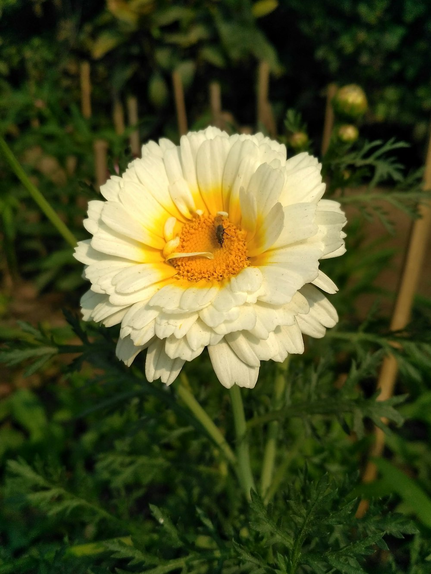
<question>Does the width of the pollen center at (210,244) exceed 0.3 inches? Answer yes or no.</question>
<answer>Yes.</answer>
<question>what is distance of the pollen center at (210,244) to the camera
Spell it out.</question>
<answer>Eight inches.</answer>
<question>How far away does the flower stem at (273,430) sit from the point where this was shot? Spell it out.</question>
<answer>Eight inches.</answer>
